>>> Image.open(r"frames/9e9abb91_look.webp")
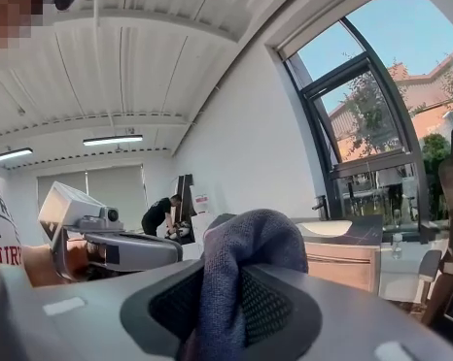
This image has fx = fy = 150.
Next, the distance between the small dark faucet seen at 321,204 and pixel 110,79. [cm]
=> 293
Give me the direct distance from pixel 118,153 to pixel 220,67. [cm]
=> 387
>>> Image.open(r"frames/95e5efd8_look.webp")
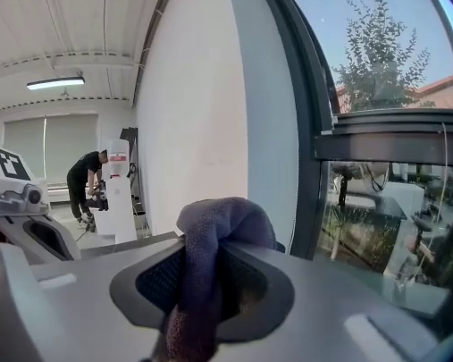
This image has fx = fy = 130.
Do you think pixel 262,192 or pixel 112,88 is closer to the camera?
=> pixel 262,192
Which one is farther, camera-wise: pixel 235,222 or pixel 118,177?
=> pixel 118,177
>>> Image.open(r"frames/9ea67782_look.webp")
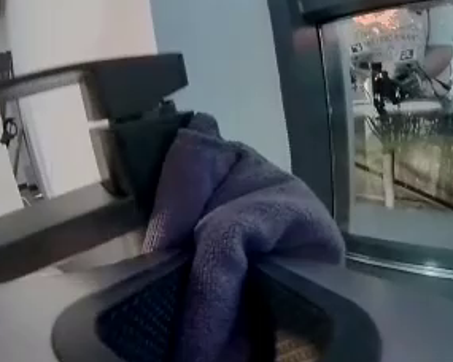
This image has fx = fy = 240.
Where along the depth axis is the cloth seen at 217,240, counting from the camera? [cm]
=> 10
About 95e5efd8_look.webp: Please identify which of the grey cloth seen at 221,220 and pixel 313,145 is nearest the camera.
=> grey cloth seen at 221,220
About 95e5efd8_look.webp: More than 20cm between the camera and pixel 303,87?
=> Yes.
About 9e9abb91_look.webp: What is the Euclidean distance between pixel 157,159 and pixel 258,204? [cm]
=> 382
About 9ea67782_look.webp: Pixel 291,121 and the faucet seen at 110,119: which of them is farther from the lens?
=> pixel 291,121
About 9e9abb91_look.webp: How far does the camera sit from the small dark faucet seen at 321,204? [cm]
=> 99
